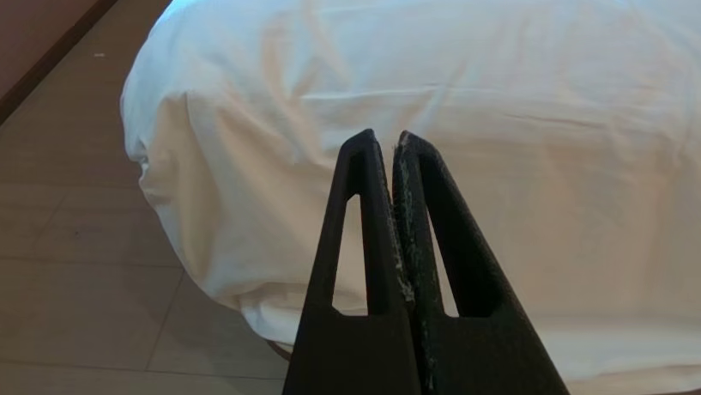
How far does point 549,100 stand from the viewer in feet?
1.21

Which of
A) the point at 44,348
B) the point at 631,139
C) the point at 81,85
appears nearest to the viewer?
the point at 631,139

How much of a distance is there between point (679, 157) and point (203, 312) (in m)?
0.73

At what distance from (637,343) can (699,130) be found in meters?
0.20

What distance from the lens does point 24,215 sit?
1.06m

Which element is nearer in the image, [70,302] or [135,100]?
[135,100]

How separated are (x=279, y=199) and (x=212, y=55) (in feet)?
0.38

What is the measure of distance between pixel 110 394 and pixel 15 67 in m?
0.92

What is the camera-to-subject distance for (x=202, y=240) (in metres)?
0.48

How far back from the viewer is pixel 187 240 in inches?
19.21

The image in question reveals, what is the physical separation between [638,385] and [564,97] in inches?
10.18

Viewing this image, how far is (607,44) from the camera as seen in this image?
38.4cm

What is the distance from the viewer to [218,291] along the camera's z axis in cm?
51.9

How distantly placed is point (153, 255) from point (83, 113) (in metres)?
0.52

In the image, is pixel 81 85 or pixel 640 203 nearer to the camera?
pixel 640 203

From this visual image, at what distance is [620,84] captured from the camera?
0.37 metres

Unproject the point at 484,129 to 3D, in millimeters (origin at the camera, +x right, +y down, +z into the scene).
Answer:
(91, -47, 378)

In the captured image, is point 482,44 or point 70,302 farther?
point 70,302

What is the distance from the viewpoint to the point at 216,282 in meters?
0.51

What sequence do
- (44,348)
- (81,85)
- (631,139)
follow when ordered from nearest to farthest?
(631,139)
(44,348)
(81,85)

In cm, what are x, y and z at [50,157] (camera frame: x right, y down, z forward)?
(-64.4, -8.7, 119.2)

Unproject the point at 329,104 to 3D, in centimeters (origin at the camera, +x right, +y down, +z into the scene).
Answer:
(-1.5, -6.7, 39.7)

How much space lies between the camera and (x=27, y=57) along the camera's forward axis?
1.37m
